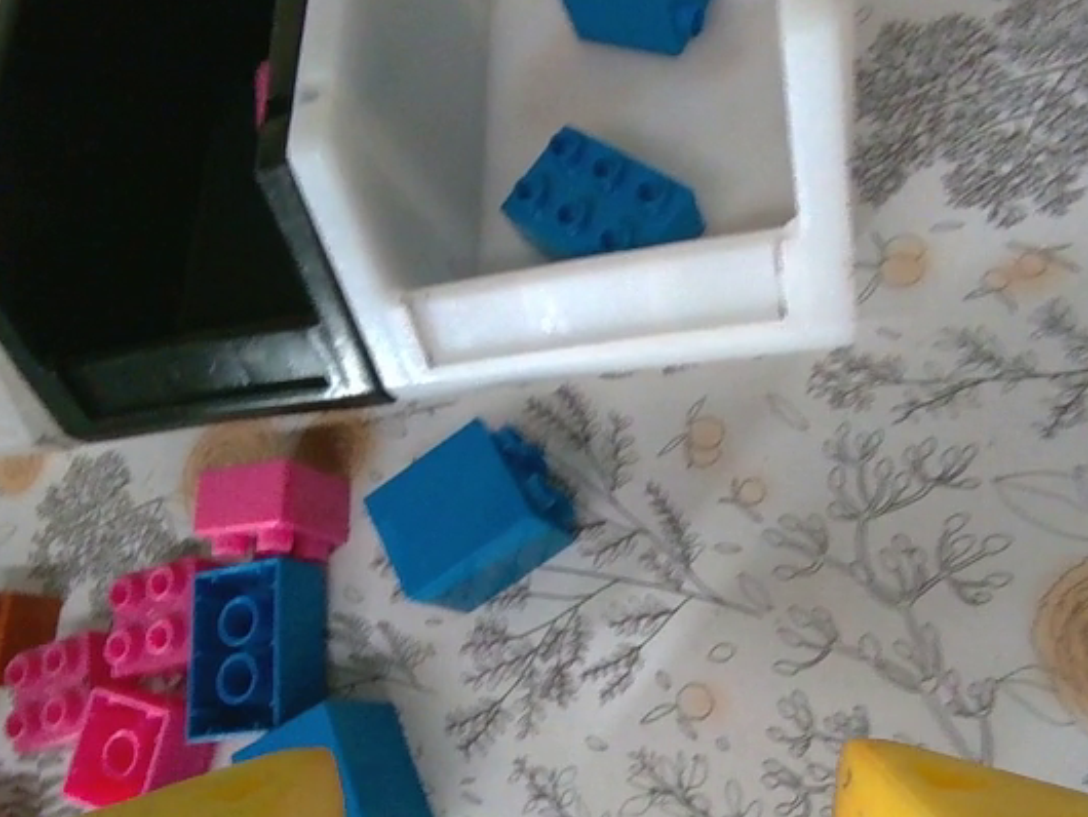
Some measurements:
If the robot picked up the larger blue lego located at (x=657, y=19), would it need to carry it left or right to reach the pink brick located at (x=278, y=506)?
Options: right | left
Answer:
left
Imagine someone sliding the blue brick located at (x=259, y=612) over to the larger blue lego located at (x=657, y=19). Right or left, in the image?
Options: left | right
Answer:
right
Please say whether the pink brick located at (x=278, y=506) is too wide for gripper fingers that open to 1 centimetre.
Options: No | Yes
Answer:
Yes
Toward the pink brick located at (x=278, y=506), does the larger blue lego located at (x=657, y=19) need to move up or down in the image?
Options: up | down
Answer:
down
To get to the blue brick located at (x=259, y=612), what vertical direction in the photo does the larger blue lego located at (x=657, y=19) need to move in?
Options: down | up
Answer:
down
